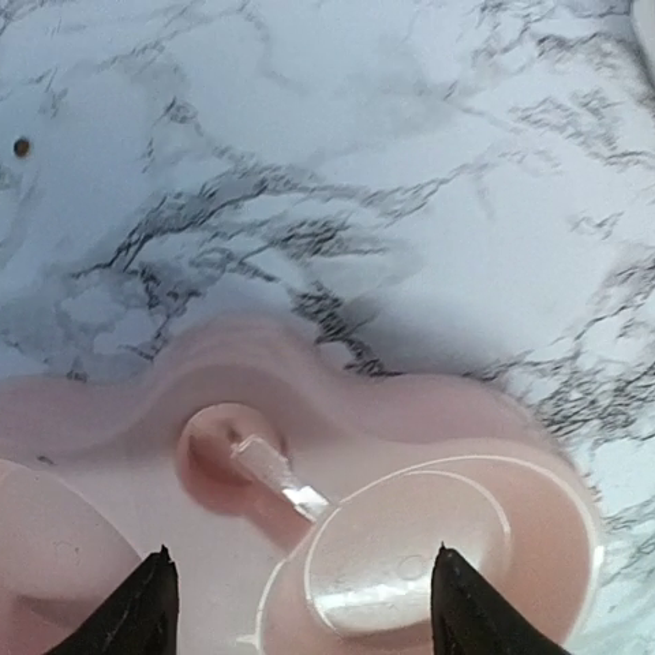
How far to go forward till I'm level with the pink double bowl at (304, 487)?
roughly 36 mm
